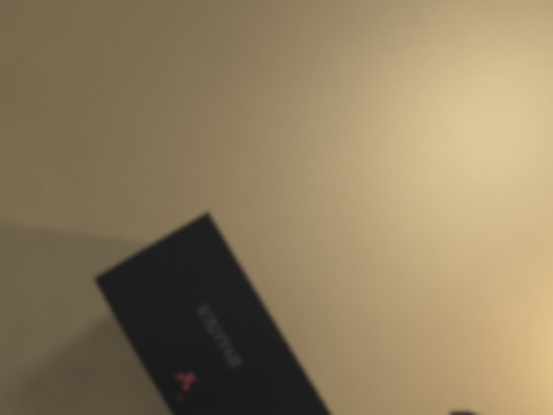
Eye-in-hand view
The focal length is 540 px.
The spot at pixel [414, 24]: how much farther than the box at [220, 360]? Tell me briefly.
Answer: 15.2 cm, approximately.
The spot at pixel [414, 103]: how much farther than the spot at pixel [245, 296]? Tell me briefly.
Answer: 13.0 cm, approximately.
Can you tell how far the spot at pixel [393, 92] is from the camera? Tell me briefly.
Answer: 32.0 cm from the camera.
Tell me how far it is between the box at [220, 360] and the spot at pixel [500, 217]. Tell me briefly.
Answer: Roughly 20.5 cm in a straight line.
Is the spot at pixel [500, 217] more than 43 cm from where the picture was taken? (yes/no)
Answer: No
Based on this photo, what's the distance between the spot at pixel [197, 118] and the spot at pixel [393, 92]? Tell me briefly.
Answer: About 11.8 cm apart.
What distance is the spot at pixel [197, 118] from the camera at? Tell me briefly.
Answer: Roughly 30.1 cm.
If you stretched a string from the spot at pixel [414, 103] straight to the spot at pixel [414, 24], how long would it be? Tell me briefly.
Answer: Looks like 5.9 cm.
